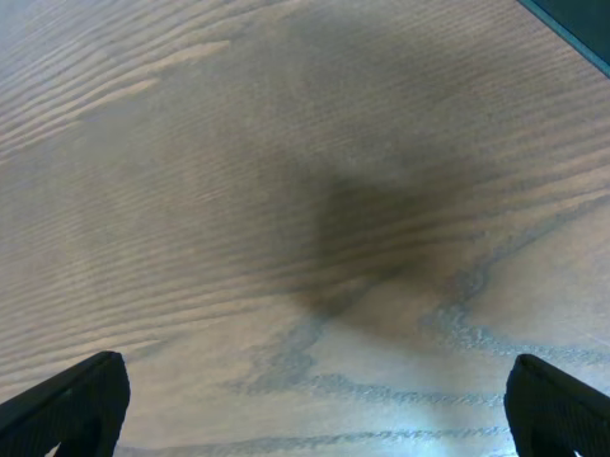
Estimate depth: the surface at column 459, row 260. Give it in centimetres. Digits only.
20.9
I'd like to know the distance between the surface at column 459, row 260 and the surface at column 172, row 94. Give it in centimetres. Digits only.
22.1
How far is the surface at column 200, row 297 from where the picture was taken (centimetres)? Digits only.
25.6
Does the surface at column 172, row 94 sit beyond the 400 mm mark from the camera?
nope
